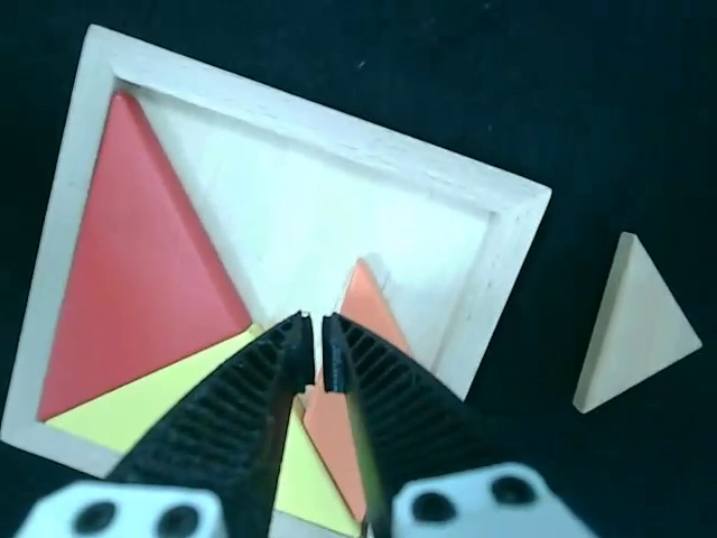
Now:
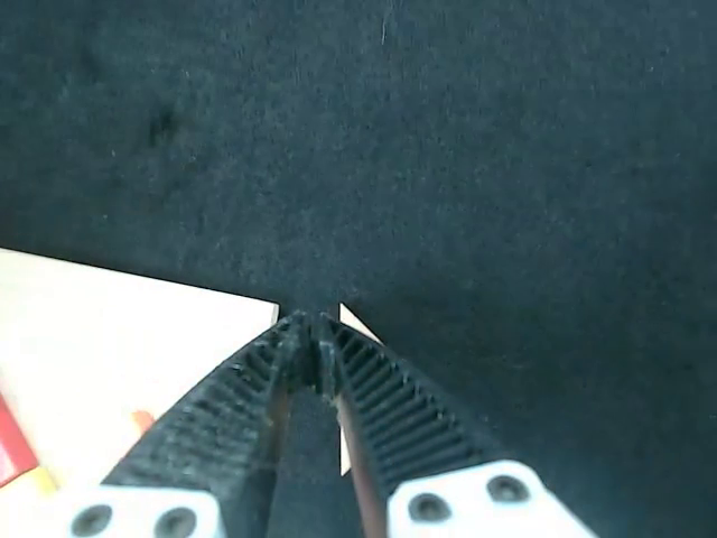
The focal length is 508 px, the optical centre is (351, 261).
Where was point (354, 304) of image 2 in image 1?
[635, 229]
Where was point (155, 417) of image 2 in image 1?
[385, 306]
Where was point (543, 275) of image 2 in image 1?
out of view
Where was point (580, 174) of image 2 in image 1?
out of view
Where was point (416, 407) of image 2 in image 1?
on the gripper
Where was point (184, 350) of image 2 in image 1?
[430, 243]
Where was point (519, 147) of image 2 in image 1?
out of view
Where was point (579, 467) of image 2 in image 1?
out of view
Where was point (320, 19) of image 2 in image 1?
out of view
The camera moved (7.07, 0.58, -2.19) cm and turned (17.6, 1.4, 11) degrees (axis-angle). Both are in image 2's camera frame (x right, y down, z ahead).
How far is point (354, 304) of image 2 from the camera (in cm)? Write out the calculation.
Match in image 1: (635, 229)
Lens distortion: small
Without the rotation = (635, 229) rotated by (-17.6, -1.4, -11) degrees = (626, 333)
Parallax in x = 626 - 354 = 272 px
Pixels from centre = 626 - 351 = 275 px
Depth = (focal length · move right - pixels from centre · move ahead) / parallax = (508 · 7.07 - 275 · (-2.19)) / 272 = (3591.56 - (-602.25)) / 272 = 4193.81 / 272 = 15.4 cm
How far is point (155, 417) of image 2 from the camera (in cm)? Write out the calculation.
Match in image 1: (385, 306)
Lens distortion: small
Without the rotation = (385, 306) rotated by (-17.6, -1.4, -11) degrees = (399, 465)
Parallax in x = 399 - 155 = 244 px
Pixels from centre = 399 - 351 = 48 px
Depth = (focal length · move right - pixels from centre · move ahead) / parallax = (508 · 7.07 - 48 · (-2.19)) / 244 = (3591.56 - (-105.12)) / 244 = 3696.68 / 244 = 15.2 cm
